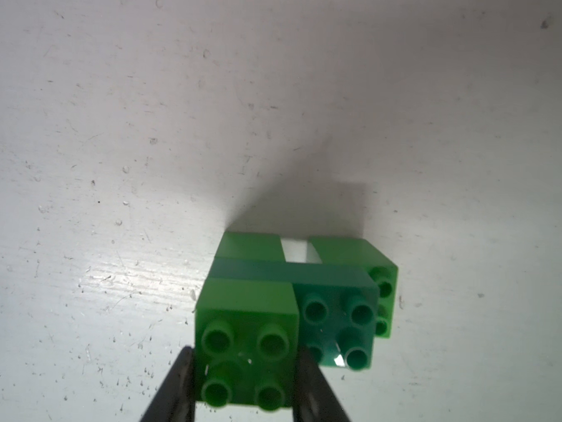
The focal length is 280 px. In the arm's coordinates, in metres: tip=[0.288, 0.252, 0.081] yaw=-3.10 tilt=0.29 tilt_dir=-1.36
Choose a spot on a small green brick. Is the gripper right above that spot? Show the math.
Small green brick: pixel (250, 241)
Where the gripper would land: (245, 359)
Gap right in the picture ≈ 0.000 m
Gap up in the picture ≈ 0.020 m
Picture right, in the arm's axes = (cos(yaw), sin(yaw)) = (cos(-3.10), sin(-3.10)) = (-0.999, -0.042)
Picture up, in the arm's axes = (-sin(yaw), cos(yaw)) = (0.042, -0.999)
Move = gap right × picture right + gap up × picture up = 0.000 × (-0.999, -0.042) + 0.020 × (0.042, -0.999) = (0.001, -0.020) m
Target = tip + move = (0.288, 0.252) + (0.001, -0.020) = (0.289, 0.232) m
Distance to move = √(0.001² + (-0.020)²) = 0.02002 m
Lined up (within 0.02 m)? 0.02002 ≥ 0.02, so no
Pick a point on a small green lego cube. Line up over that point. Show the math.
Small green lego cube: pixel (247, 312)
Where the gripper would land: (245, 359)
Gap right in the picture ≈ 0.001 m
Gap up in the picture ≈ 0.020 m
Picture right, in the arm's axes = (cos(yaw), sin(yaw)) = (cos(-3.10), sin(-3.10)) = (-0.999, -0.042)
Picture up, in the arm's axes = (-sin(yaw), cos(yaw)) = (0.042, -0.999)
Move = gap right × picture right + gap up × picture up = 0.001 × (-0.999, -0.042) + 0.020 × (0.042, -0.999) = (0.000, -0.020) m
Target = tip + move = (0.288, 0.252) + (0.000, -0.020) = (0.288, 0.232) m
Distance to move = √(0.000² + (-0.020)²) = 0.02000 m
Already lined up (within 0.02 m)? 0.02000 ≥ 0.02, so no
